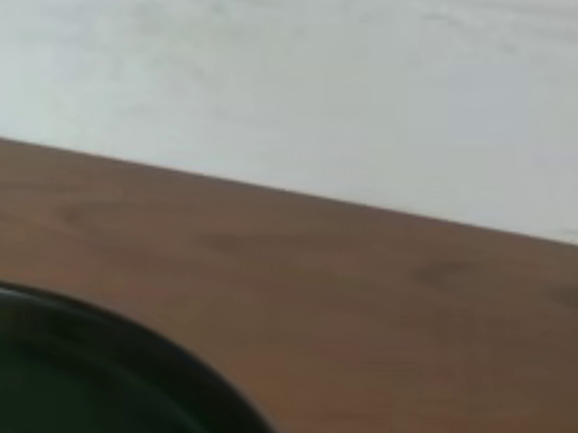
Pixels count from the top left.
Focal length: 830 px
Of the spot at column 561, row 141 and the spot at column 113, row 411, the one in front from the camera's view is the spot at column 113, row 411.
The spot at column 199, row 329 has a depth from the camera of 17.6 inches.
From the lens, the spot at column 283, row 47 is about 23.3 inches away.
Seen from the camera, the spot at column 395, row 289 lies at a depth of 20.3 inches.
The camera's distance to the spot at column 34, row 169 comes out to 24.1 inches.
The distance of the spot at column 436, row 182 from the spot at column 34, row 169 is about 11.7 inches.
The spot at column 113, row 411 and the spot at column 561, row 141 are 14.5 inches apart.
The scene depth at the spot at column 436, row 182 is 24.0 inches.
